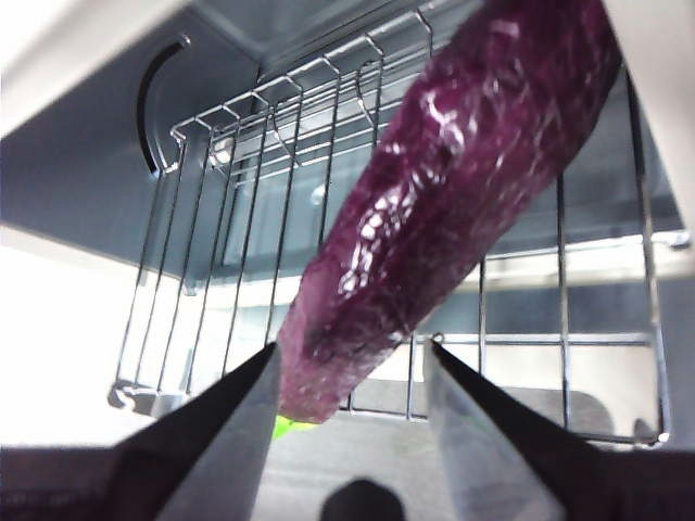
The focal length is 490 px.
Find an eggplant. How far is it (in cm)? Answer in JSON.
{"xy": [456, 185], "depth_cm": 11.1}
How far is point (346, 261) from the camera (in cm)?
12.5
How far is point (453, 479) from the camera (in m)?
0.108
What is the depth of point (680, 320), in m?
0.174
